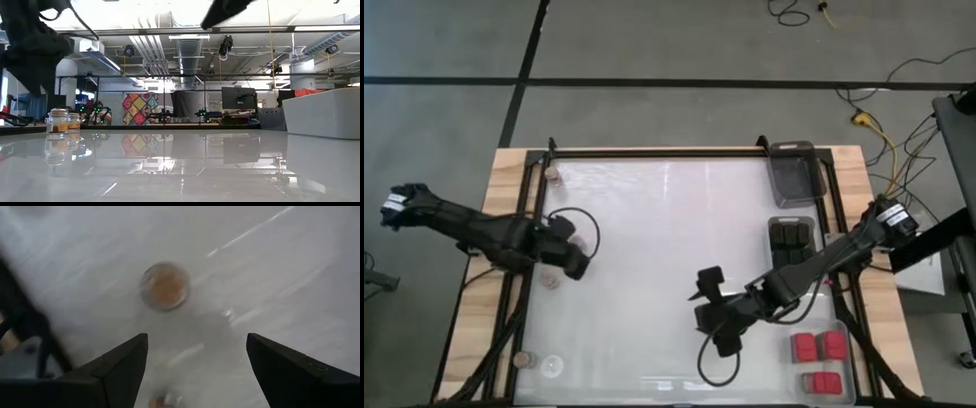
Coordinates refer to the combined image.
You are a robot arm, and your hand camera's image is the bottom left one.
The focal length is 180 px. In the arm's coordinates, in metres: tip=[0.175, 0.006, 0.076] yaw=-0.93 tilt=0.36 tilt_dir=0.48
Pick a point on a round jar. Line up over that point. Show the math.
Round jar: pixel (166, 287)
Going straight down, the gripper lands at: (186, 327)
Error right in the image ≈ -0.021 m
Error up in the image ≈ 0.041 m
Image right, in the arm's axes = (cos(yaw), sin(yaw)) = (cos(-0.93), sin(-0.93)) = (0.598, -0.802)
Image up, in the arm's axes = (-sin(yaw), cos(yaw)) = (0.802, 0.598)
Move = error right × image right + error up × image up = -0.021 × (0.598, -0.802) + 0.041 × (0.802, 0.598) = (0.020, 0.041) m
Goal = tip + move = (0.175, 0.006) + (0.020, 0.041) = (0.195, 0.047) m
Distance to move = √(0.020² + 0.041²) = 0.046 m
Lined up to begin with (within 0.02 m)? 0.046 ≥ 0.02, so no
